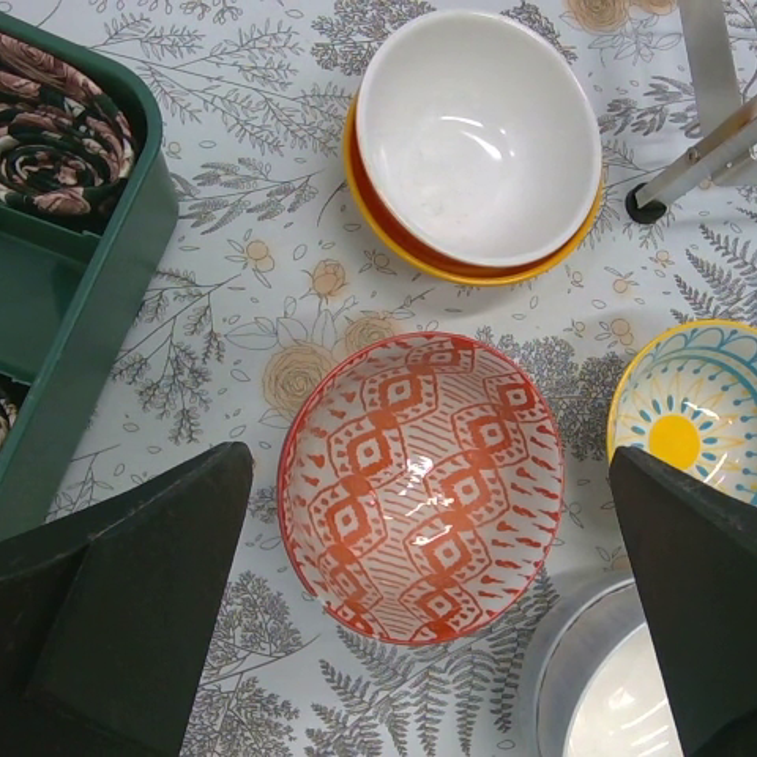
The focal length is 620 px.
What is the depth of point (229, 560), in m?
0.137
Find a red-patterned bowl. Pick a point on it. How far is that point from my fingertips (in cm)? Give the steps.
Where the fingertips would meet: at (429, 459), depth ≈ 14.9 cm
Red-patterned bowl: at (421, 466), depth ≈ 28.0 cm
Ahead = object depth - fingertip depth = 28.0 - 14.9 = 13.1 cm
Right of the fingertips ≈ -0.5 cm
Down from the fingertips ≈ 1.9 cm
Straight-line distance = √(ahead² + right² + down²) = √(13.1² + (-0.5)² + 1.9²) = 13.2 cm
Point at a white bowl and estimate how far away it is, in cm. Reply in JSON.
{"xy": [477, 133], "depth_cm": 31.6}
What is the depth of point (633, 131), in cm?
36.5
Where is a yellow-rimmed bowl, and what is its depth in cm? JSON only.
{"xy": [716, 398], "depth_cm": 33.9}
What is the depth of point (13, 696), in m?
0.067
